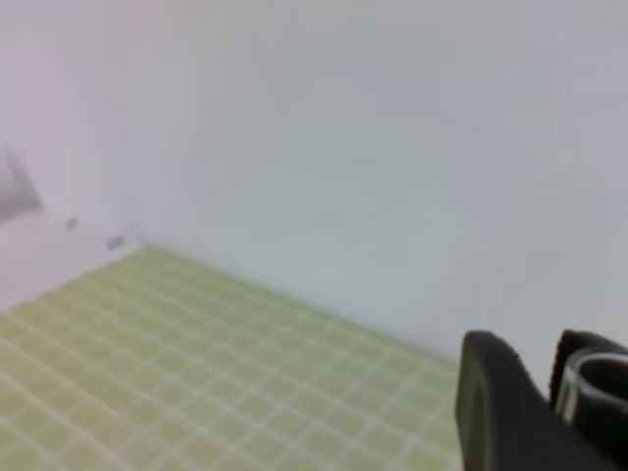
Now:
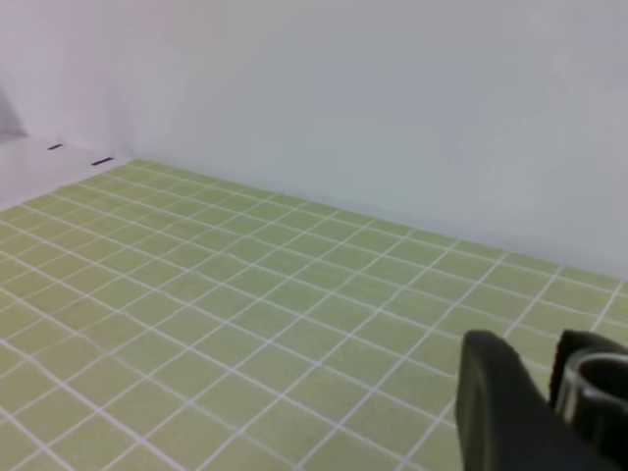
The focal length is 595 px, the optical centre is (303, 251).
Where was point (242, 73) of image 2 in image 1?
[241, 196]
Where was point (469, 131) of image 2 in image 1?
[410, 266]
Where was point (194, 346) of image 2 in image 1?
[205, 427]
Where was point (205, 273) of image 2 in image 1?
[209, 363]
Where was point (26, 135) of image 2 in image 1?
[45, 210]
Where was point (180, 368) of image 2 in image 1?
[194, 446]
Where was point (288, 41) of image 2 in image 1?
[279, 181]
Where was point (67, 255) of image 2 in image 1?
[99, 341]
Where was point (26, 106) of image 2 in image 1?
[48, 186]
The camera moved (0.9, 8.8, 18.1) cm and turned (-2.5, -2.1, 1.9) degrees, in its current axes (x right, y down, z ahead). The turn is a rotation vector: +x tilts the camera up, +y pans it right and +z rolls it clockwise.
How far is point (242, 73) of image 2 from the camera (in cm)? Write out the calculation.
Match in image 1: (241, 196)
Lens distortion: small
Without the rotation = (241, 196) rotated by (2.5, 2.1, -1.9) degrees = (260, 172)
Shift in y = 172 - 73 = 99 px
Pixels from centre = 172 - 251 = -79 px
Depth = (focal length × move down - pixels from centre × move ahead) / shift = (595 × 8.8 - (-79) × 18.1) / 99 = (5236 - (-1429.9)) / 99 = 6665.9 / 99 = 67.3 cm
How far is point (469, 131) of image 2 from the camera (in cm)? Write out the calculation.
Match in image 1: (410, 266)
Lens distortion: small
Without the rotation = (410, 266) rotated by (2.5, 2.1, -1.9) degrees = (433, 236)
Shift in y = 236 - 131 = 105 px
Pixels from centre = 236 - 251 = -15 px
Depth = (focal length × move down - pixels from centre × move ahead) / shift = (595 × 8.8 - (-15) × 18.1) / 105 = (5236 - (-271.5)) / 105 = 5507.5 / 105 = 52.5 cm
